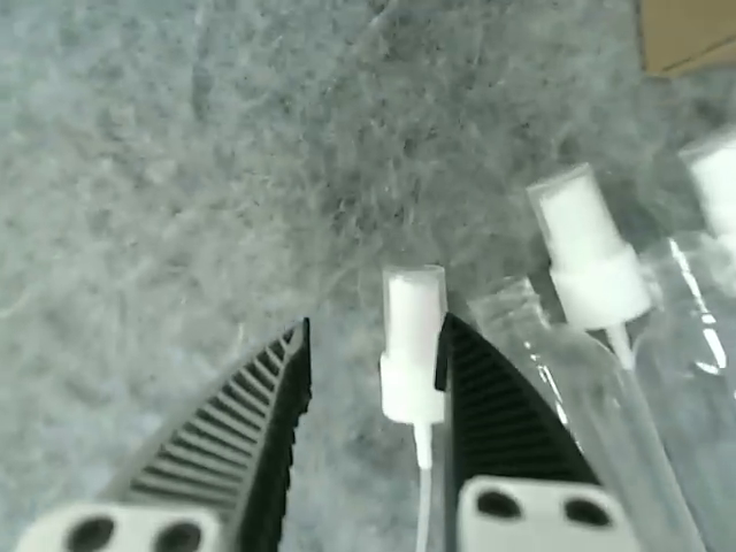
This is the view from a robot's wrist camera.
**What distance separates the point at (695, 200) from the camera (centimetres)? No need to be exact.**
around 15 centimetres

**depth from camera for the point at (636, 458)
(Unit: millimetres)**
around 163 millimetres

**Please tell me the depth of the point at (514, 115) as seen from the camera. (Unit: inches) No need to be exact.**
around 6 inches

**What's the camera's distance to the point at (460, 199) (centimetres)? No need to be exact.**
around 16 centimetres

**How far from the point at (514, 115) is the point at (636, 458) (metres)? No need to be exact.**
around 0.11 metres

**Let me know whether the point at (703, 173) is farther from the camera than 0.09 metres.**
yes

